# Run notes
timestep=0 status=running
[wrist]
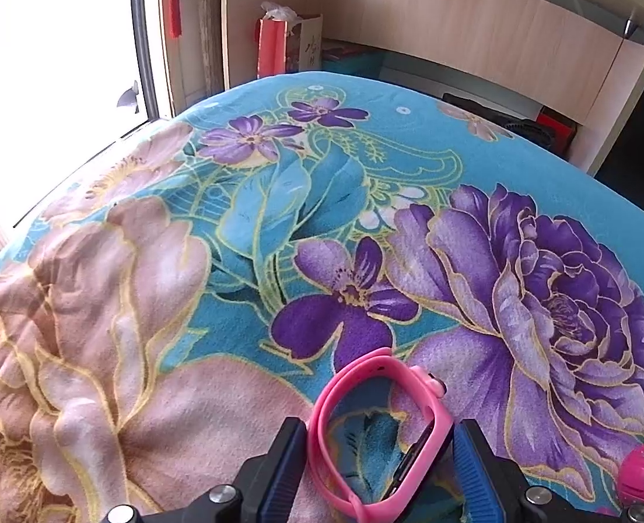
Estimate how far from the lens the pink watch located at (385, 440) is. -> 0.121 m
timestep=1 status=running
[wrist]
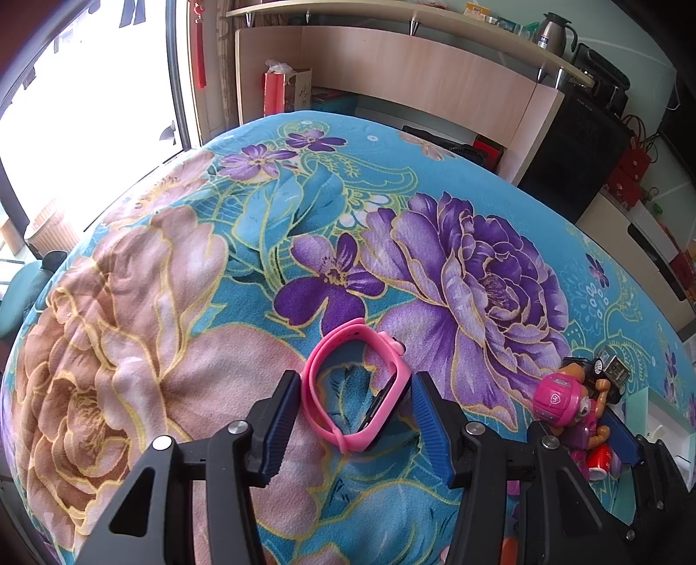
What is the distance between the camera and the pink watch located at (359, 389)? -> 0.131 m
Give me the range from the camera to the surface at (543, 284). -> 0.192 m
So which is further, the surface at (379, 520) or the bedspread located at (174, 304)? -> the bedspread located at (174, 304)
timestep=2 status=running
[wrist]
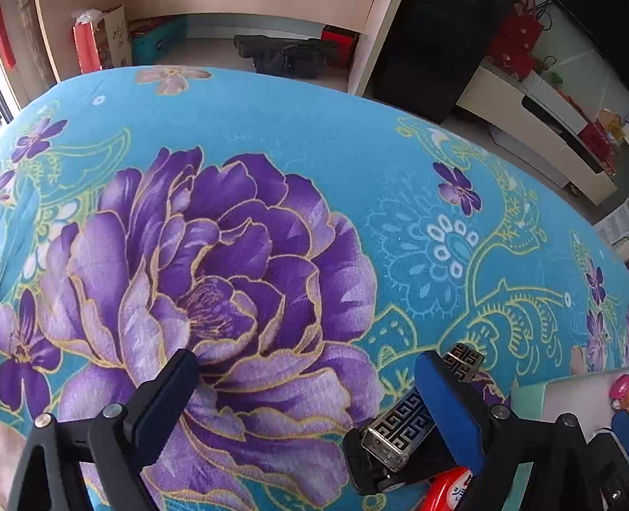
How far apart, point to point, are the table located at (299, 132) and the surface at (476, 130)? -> 1.345 m
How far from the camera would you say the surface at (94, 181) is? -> 0.138 m
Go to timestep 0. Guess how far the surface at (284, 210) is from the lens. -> 0.200 m
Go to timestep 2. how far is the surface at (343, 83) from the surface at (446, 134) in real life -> 0.913 m
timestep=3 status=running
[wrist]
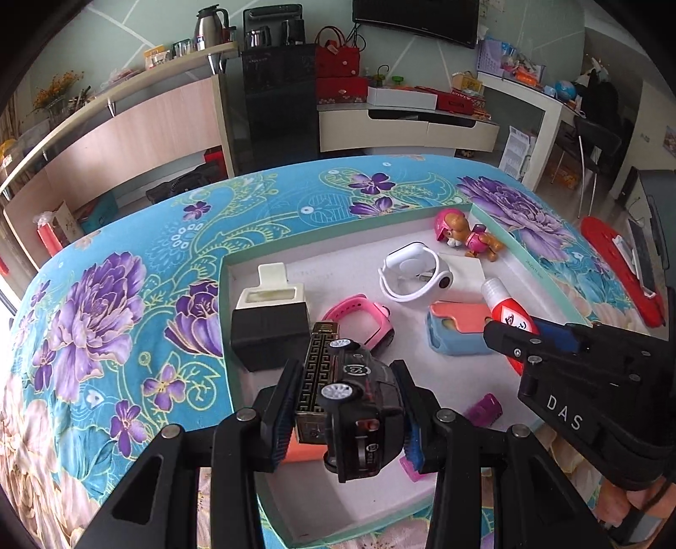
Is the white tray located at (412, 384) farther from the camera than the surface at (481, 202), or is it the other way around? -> the surface at (481, 202)
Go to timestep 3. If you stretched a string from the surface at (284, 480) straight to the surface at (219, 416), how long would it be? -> 0.064 m
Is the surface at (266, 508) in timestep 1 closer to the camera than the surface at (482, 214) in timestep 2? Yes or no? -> yes
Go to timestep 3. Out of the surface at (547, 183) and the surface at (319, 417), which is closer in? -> the surface at (319, 417)
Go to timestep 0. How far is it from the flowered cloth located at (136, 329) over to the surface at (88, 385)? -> 0.034 m
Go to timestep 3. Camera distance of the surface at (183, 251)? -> 0.255 m
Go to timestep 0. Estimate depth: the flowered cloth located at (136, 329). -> 0.143 m
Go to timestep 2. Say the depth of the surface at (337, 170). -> 0.175 m
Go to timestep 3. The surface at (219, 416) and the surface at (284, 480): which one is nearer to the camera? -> the surface at (284, 480)
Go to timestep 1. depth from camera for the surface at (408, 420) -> 0.125 m
